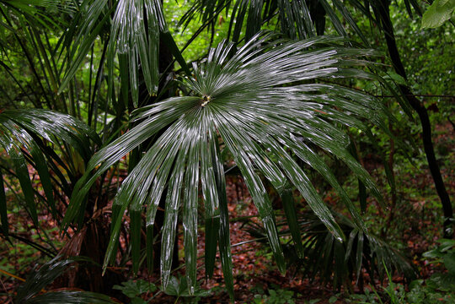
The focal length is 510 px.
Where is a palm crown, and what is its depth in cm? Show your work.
Location: (254, 137)
Endpoints: (65, 223), (373, 53)
Size in the image = √((373 - 65)² + (223 - 53)²) = 352 px
Actual size ≈ 85.0 cm
Depth = focal length × actual size / size in the image = 510 × 85.0 / 352 = 123.2 cm
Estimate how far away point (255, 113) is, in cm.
124.2
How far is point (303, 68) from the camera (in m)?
1.347
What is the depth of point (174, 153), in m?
1.205
